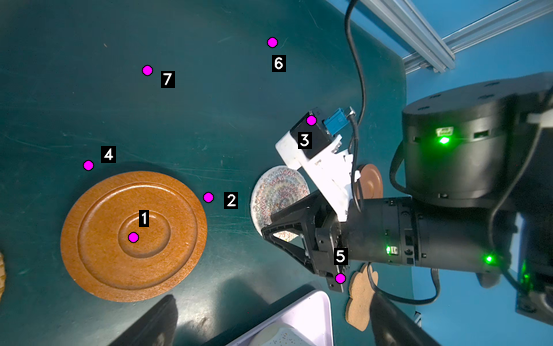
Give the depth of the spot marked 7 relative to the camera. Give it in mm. 182 mm
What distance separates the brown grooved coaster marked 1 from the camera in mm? 172 mm
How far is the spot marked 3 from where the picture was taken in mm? 160 mm
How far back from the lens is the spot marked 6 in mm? 266 mm
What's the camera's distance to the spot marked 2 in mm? 217 mm
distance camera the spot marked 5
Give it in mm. 178 mm
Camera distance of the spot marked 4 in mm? 158 mm
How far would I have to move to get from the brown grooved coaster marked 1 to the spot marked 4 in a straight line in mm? 66 mm
